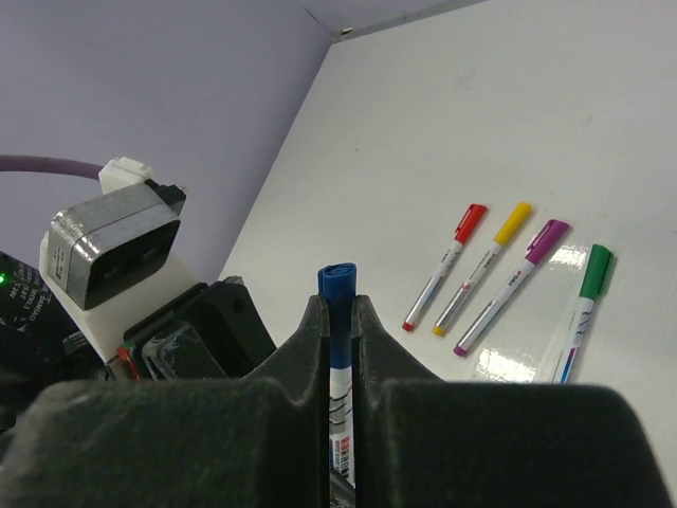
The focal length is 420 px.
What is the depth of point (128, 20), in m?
0.619
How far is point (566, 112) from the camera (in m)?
0.376
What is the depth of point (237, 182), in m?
0.784
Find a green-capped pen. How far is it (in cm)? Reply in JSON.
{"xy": [600, 258], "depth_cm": 30.2}
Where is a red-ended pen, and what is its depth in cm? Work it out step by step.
Position in the image: (471, 219)
Endpoints: (404, 329), (480, 204)
Apparent size = √((480 − 404)² + (329 − 204)²) = 146 px
Real size ≈ 14.1 cm
Distance = focal length × real size ÷ apparent size = 420 × 14.1 ÷ 146 = 40.6 cm
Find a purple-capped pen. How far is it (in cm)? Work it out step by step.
Position in the image: (548, 237)
Endpoints: (455, 353), (561, 221)
Apparent size = √((561 − 455)² + (353 − 221)²) = 169 px
Real size ≈ 13.9 cm
Distance = focal length × real size ÷ apparent size = 420 × 13.9 ÷ 169 = 34.5 cm
